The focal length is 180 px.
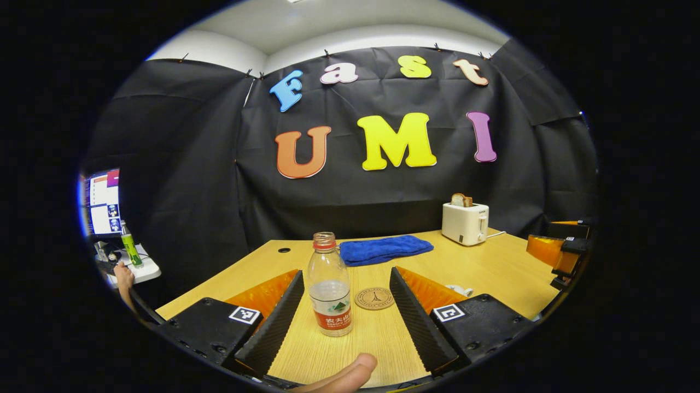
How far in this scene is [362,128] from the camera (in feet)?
2.353

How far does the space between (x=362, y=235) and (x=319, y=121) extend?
646 mm

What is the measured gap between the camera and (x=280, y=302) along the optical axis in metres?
0.087

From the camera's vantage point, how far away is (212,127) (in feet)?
2.110

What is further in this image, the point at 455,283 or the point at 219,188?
the point at 219,188

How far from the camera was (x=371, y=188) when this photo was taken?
0.711 meters

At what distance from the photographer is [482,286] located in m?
0.252

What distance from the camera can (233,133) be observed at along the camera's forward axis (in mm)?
774

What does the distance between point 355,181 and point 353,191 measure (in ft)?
0.156

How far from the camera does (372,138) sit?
0.706 meters

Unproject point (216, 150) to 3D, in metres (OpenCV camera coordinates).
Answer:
(-0.683, -0.289, 0.681)

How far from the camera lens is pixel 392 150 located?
0.695 meters

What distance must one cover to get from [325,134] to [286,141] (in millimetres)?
207

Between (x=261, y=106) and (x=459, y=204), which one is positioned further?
(x=261, y=106)

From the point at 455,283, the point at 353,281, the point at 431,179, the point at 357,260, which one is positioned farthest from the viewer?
the point at 431,179

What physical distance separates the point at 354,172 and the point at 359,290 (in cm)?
52.6

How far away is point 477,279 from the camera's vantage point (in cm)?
28.6

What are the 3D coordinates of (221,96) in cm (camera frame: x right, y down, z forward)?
(-75.6, -70.2, 65.1)

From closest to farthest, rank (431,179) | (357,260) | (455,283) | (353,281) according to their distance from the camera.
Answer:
1. (455,283)
2. (353,281)
3. (357,260)
4. (431,179)

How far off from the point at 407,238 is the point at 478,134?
66.4cm

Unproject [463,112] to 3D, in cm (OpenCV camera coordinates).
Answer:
(57.5, -49.6, 62.7)

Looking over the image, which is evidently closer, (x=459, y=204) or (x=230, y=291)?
(x=230, y=291)

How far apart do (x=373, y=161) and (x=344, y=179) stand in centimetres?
15.3
